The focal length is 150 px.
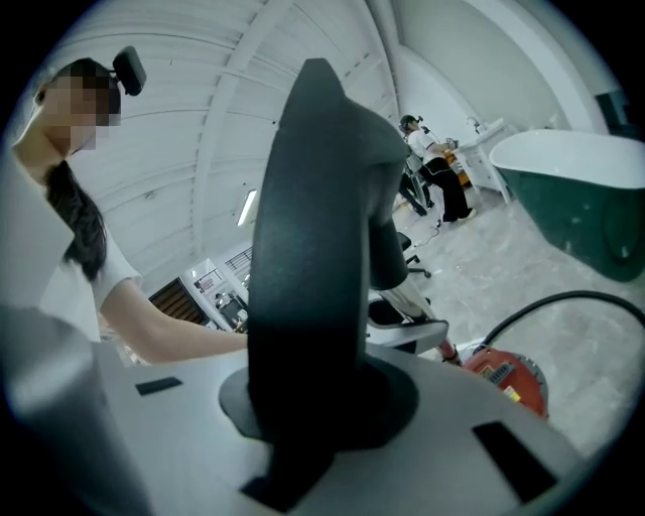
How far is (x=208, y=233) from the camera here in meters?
3.095

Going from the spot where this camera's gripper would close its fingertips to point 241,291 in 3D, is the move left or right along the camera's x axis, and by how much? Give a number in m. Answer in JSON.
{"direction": "left", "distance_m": 2.199}

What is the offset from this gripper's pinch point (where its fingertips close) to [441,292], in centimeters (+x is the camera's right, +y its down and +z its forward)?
(96.7, 21.6, 93.2)

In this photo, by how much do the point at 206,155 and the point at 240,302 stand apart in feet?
12.226

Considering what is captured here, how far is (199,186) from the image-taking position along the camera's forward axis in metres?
1.771

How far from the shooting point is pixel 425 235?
200.0 cm

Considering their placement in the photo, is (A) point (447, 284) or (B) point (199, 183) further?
(B) point (199, 183)

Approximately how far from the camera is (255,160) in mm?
2367

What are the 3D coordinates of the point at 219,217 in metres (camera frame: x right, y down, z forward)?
(-2.362, -0.962, 2.981)

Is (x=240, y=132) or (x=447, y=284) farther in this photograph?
(x=240, y=132)

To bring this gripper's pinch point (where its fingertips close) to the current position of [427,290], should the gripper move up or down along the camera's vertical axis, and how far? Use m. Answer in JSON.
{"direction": "down", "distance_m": 0.224}

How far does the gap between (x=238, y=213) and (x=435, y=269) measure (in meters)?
4.138

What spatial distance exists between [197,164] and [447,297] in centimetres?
314.7

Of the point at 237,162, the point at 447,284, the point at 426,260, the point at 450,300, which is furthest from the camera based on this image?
the point at 237,162

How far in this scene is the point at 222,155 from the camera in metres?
1.740

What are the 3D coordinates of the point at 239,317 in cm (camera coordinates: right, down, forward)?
(-205.0, 142.1, 329.3)

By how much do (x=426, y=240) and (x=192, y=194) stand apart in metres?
3.632

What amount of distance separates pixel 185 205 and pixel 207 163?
99.5 cm

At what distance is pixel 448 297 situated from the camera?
94.5cm

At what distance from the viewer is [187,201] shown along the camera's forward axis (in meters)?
1.930

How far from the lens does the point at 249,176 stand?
8.692 ft

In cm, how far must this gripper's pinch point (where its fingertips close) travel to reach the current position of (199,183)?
271.3

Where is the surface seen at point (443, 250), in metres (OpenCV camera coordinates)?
(1.323, -0.101, 1.415)

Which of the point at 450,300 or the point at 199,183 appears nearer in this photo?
the point at 450,300

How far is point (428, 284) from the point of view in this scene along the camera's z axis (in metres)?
1.224

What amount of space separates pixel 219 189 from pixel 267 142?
3.970 feet

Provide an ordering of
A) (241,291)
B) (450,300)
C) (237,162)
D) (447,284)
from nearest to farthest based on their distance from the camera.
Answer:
(450,300)
(447,284)
(237,162)
(241,291)
